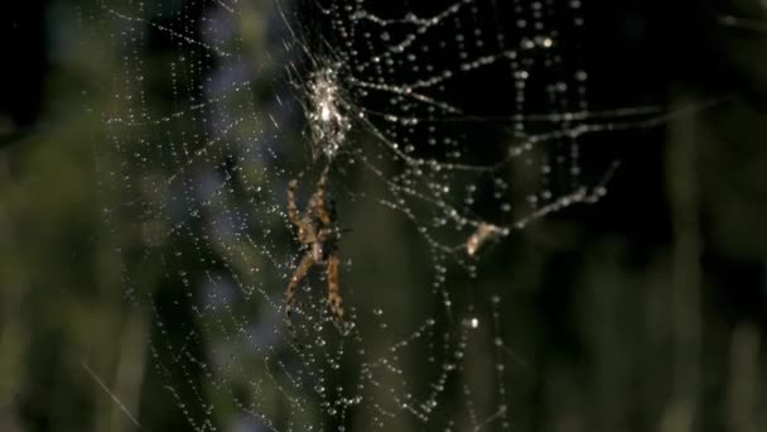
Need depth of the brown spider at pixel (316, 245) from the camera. Close to 6.3 inches.
